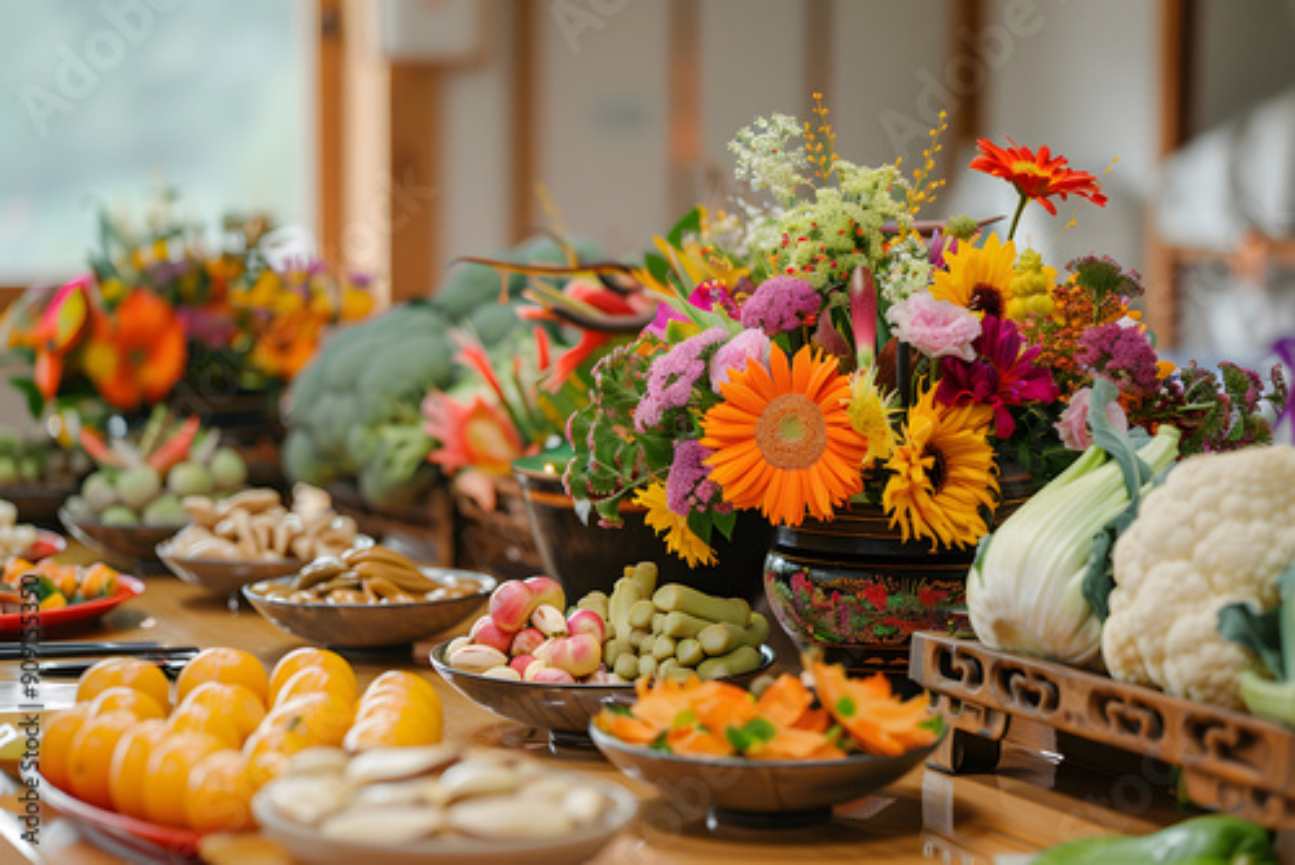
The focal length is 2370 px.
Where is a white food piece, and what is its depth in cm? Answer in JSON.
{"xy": [384, 824], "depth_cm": 110.2}
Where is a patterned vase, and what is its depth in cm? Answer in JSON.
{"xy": [871, 584], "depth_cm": 145.7}
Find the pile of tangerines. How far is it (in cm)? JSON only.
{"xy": [221, 731], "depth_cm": 133.6}
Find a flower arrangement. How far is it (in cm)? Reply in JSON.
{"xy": [871, 353], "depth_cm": 144.4}
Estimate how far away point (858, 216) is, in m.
1.50
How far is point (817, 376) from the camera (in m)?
1.41
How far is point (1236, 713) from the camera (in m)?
1.20
